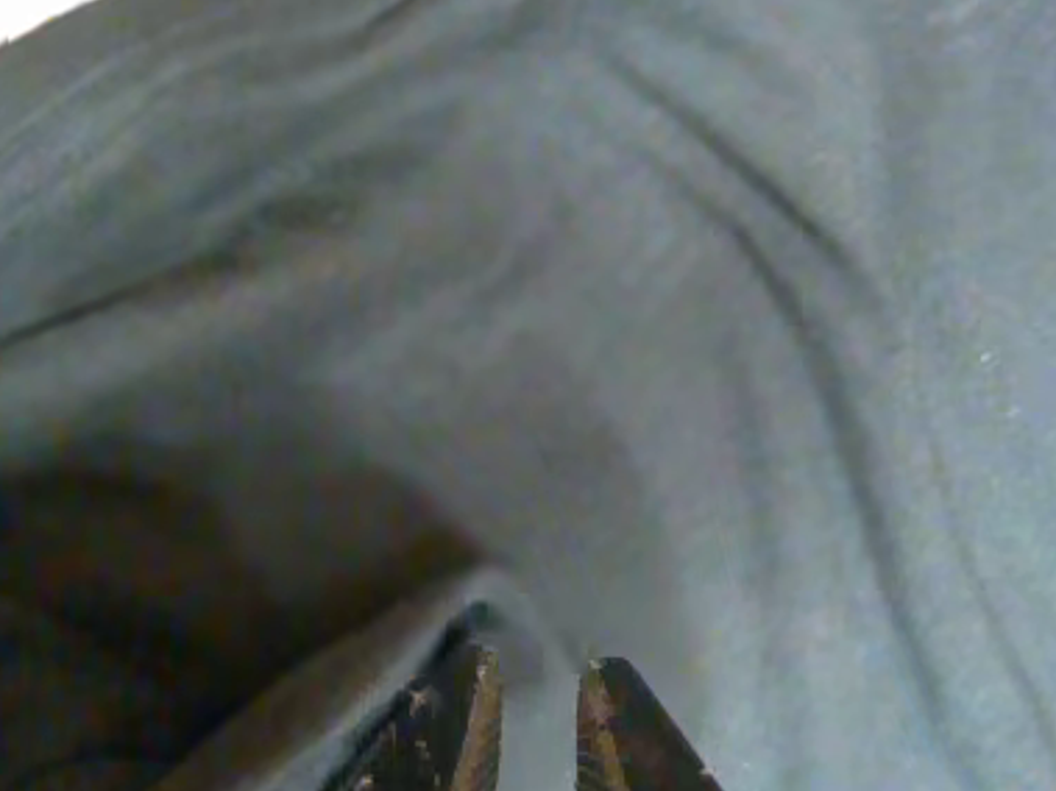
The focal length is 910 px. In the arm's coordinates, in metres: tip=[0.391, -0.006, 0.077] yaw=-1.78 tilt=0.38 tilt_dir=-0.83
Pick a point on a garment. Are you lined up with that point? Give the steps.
Garment: pixel (714, 265)
Going straight down, the gripper lands at: (444, 483)
Gap right in the image: about 0.054 m
Gap up in the image: about 0.042 m
Image right, in the arm's axes = (cos(yaw), sin(yaw)) = (cos(-1.78), sin(-1.78)) = (-0.208, -0.978)
Image up, in the arm's axes = (-sin(yaw), cos(yaw)) = (0.978, -0.208)
Move = gap right * image right + gap up * image up = 0.054 * (-0.208, -0.978) + 0.042 * (0.978, -0.208) = (0.030, -0.062) m
Goal = tip + move = (0.391, -0.006) + (0.030, -0.062) = (0.421, -0.068) m
Distance to move = sqrt(0.030^2 + (-0.062)^2) = 0.069 m
Lined up (within 0.02 m)? 0.069 >= 0.02, so no
